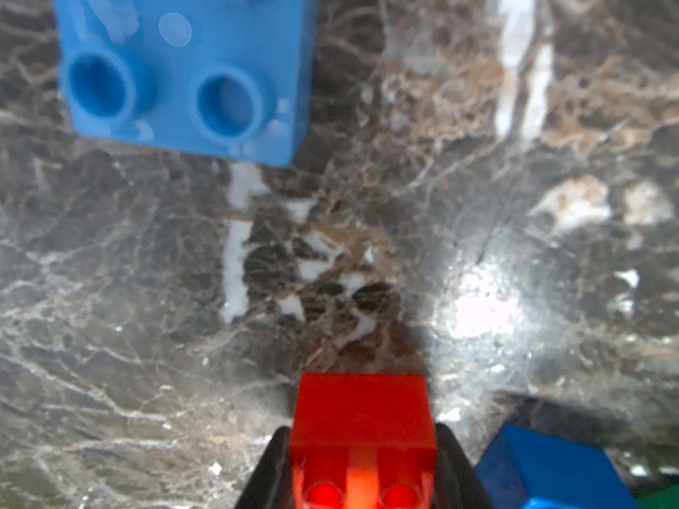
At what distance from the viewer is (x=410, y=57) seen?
0.06 metres

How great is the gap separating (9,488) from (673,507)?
20.3 cm

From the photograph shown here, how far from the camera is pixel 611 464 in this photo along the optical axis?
10.8 cm

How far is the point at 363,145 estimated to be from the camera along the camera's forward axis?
0.07 metres

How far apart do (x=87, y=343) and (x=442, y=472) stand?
90 millimetres

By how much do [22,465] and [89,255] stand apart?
0.264ft

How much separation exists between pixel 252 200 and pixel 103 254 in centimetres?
3.7

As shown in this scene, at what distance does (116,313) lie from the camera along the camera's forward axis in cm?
9.4

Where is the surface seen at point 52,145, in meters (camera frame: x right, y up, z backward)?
(-0.057, 0.021, -0.076)

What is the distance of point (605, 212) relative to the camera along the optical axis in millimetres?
74

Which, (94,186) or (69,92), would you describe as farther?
(94,186)

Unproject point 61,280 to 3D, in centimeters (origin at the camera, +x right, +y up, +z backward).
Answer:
(-6.5, -0.5, -9.0)

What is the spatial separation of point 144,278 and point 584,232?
0.322 ft

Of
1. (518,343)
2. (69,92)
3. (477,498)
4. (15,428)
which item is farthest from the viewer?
(15,428)

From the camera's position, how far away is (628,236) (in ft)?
0.25

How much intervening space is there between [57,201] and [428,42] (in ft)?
0.27

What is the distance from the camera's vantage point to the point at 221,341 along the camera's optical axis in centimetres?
9.6

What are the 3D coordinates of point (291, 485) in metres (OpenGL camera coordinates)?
(-0.010, -0.048, -0.087)

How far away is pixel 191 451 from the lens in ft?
0.38

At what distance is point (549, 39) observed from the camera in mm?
61

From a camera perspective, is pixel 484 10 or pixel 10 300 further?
pixel 10 300

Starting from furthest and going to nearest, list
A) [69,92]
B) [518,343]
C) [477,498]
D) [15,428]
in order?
[15,428] → [518,343] → [477,498] → [69,92]
